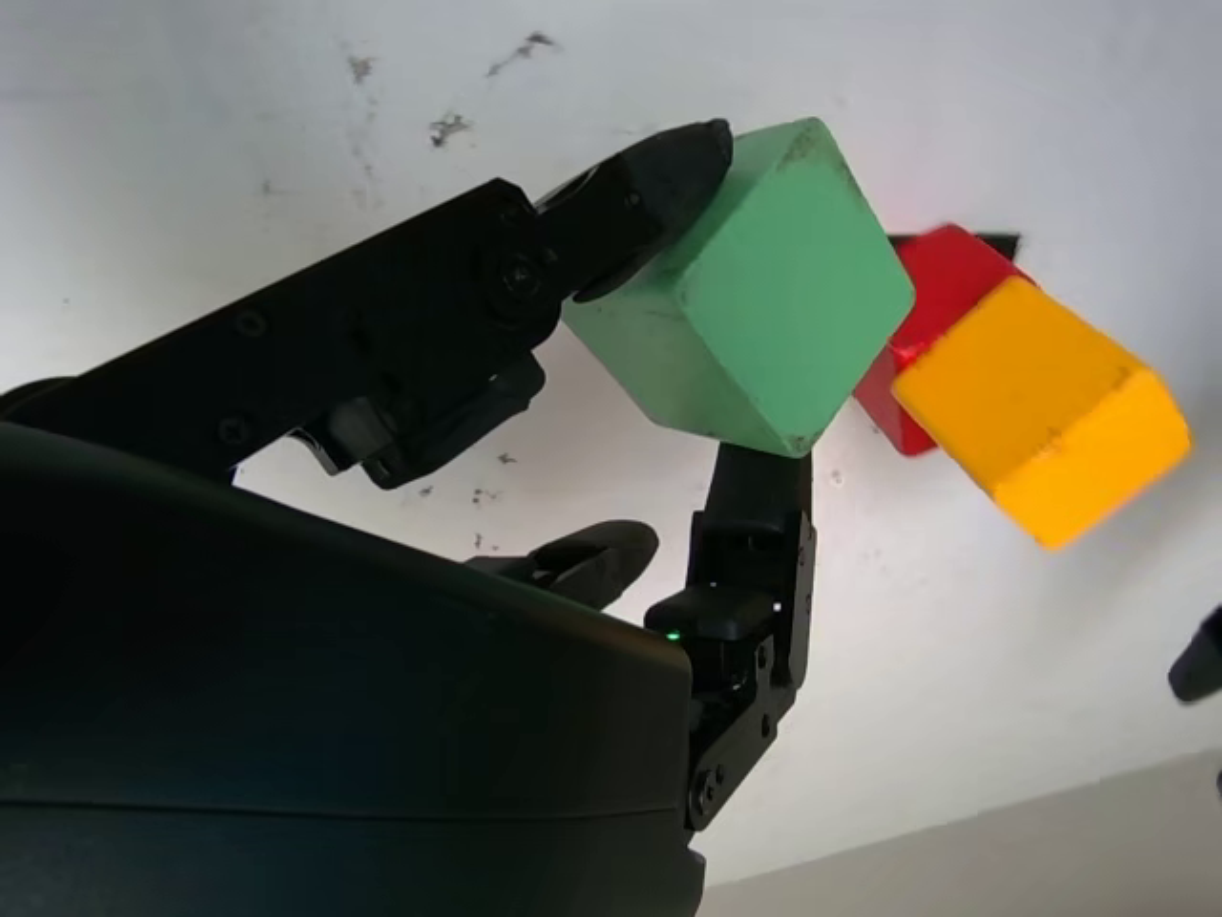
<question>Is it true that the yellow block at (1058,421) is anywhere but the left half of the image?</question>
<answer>yes</answer>
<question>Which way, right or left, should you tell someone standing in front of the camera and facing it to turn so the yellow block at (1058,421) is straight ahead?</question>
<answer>left</answer>
